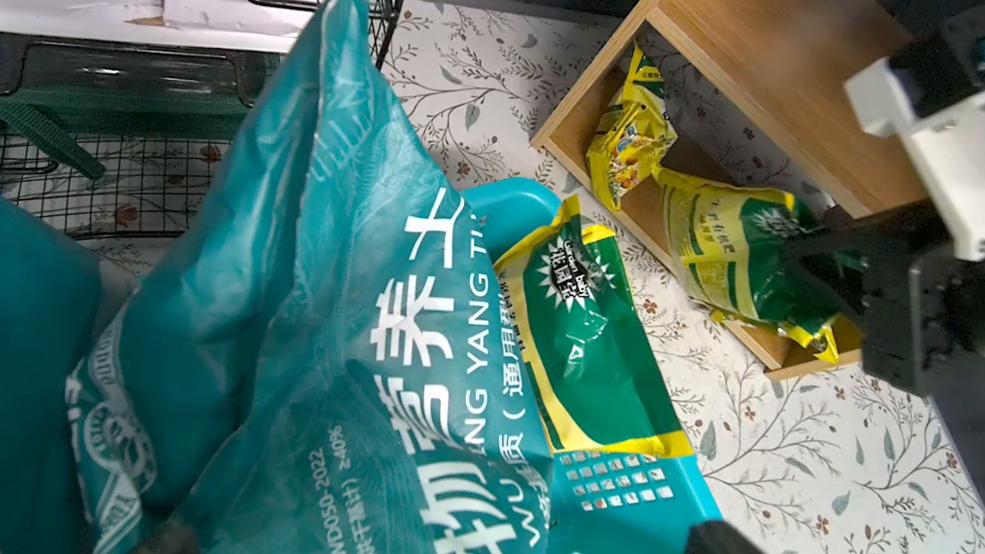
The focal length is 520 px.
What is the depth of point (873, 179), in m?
0.369
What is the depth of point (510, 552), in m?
0.146
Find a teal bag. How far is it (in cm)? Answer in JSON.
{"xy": [300, 376], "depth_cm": 15.1}
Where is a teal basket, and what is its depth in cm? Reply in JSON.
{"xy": [631, 503], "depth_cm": 33.9}
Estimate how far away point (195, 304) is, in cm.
12.1
